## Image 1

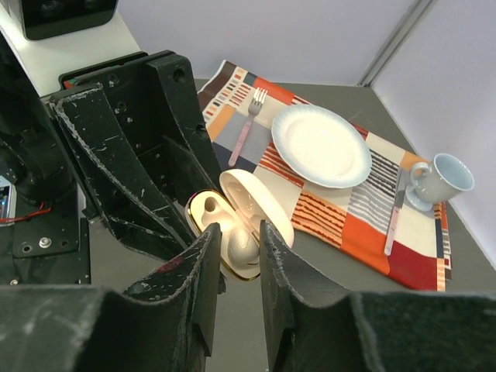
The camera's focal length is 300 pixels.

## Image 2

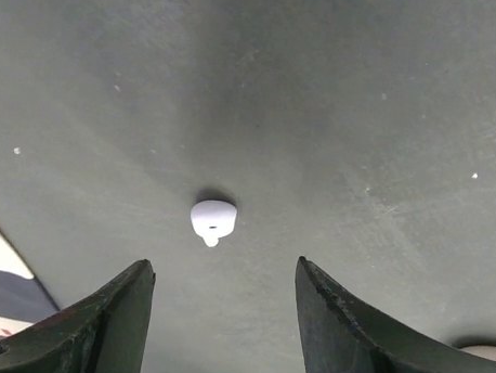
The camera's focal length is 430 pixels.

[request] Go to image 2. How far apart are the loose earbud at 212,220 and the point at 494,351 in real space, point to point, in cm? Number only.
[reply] 16.6
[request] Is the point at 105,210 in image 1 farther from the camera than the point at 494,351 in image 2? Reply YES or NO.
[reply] NO
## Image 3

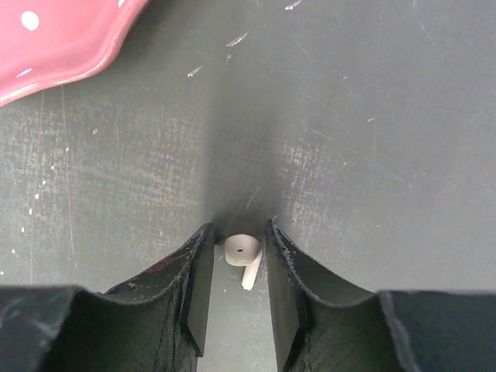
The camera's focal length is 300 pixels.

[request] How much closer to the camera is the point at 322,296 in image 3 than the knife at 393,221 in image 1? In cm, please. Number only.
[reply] 50.4
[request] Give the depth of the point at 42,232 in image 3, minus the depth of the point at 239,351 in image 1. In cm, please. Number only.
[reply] -23.1
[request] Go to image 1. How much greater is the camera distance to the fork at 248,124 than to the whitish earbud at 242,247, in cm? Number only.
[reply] 45.1
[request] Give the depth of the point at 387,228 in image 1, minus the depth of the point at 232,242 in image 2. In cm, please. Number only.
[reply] 36.9
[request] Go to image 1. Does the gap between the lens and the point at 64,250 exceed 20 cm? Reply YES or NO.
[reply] YES
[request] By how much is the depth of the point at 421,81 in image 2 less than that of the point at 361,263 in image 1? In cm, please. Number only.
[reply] 38.9
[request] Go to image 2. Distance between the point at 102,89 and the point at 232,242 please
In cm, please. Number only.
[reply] 8.8
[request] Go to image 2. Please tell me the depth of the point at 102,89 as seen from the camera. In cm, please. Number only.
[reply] 13.6
